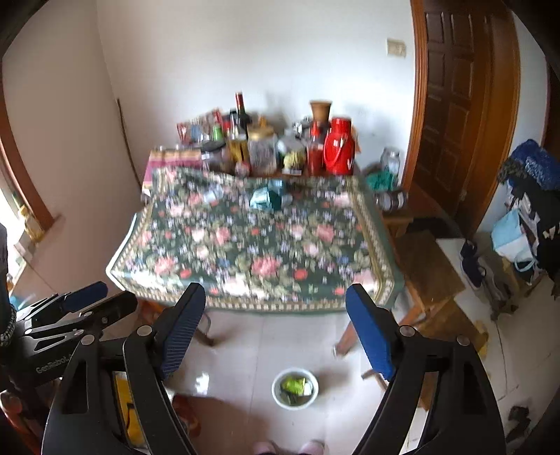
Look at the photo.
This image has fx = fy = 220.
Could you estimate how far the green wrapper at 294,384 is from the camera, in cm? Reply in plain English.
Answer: Seen from the camera, the green wrapper at 294,384 lies at a depth of 74.1cm.
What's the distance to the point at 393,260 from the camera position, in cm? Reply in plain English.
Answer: The z-distance from the camera to the point at 393,260 is 41.2cm.
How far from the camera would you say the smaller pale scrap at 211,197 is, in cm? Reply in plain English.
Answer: The camera is separated from the smaller pale scrap at 211,197 by 67.2cm.
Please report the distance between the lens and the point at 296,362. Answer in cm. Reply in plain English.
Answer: The estimated depth of the point at 296,362 from the camera is 90.3cm.
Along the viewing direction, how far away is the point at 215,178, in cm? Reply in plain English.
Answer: From where the picture was taken, the point at 215,178 is about 67.9cm away.
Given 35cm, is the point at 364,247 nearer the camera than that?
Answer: No
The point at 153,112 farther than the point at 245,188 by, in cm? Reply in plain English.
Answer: In this image, the point at 153,112 is behind the point at 245,188 by roughly 17.2cm.
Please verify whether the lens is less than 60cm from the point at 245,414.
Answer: No
